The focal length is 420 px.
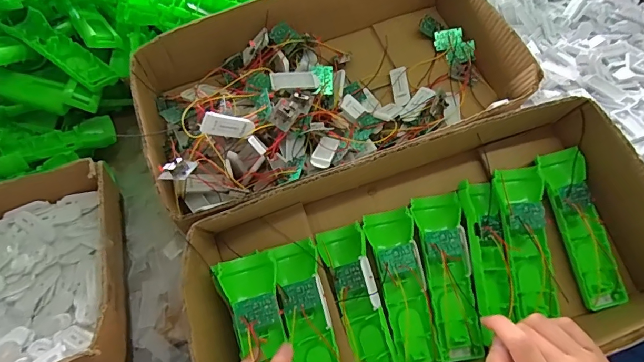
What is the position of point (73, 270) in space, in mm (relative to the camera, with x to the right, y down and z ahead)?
(-259, 93, 451)

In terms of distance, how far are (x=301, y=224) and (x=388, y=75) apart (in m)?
0.23

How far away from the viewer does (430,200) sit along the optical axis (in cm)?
44.6

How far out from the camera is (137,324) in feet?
1.44

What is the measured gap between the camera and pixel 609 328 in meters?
0.41

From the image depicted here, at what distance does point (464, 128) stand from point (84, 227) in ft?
1.35

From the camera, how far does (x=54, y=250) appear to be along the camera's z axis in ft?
1.48

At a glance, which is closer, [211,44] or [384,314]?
[384,314]

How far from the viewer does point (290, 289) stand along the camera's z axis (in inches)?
15.96

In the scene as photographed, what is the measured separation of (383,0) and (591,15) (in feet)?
1.33

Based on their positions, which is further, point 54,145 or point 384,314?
point 54,145

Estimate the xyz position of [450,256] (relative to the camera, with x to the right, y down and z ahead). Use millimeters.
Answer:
(130, 75, 428)

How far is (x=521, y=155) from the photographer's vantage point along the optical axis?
1.630ft

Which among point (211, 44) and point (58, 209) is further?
point (211, 44)

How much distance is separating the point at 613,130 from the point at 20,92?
2.256 feet

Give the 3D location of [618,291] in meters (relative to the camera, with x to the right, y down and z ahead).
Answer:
(0.302, 0.112, 0.430)

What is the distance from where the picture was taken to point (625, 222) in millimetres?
426

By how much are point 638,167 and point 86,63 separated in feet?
2.07

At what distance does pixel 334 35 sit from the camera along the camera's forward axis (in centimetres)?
56.0

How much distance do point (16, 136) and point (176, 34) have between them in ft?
0.84

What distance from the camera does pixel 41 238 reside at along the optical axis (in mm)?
456

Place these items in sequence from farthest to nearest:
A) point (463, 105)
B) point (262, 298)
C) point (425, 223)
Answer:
point (463, 105)
point (425, 223)
point (262, 298)

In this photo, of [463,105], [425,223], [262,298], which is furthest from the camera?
[463,105]
